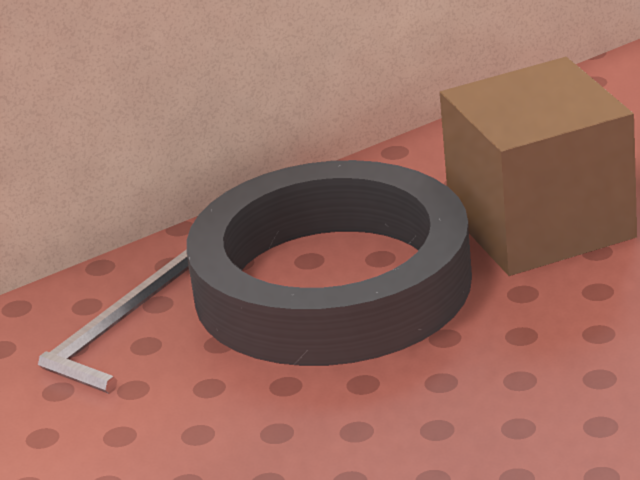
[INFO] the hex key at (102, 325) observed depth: 78.7 cm
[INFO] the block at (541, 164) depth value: 77.7 cm
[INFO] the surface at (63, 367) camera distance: 76.5 cm
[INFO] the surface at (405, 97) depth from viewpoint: 88.9 cm
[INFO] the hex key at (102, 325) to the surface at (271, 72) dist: 12.8 cm
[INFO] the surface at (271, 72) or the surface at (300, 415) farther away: the surface at (271, 72)
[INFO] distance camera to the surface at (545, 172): 77.9 cm
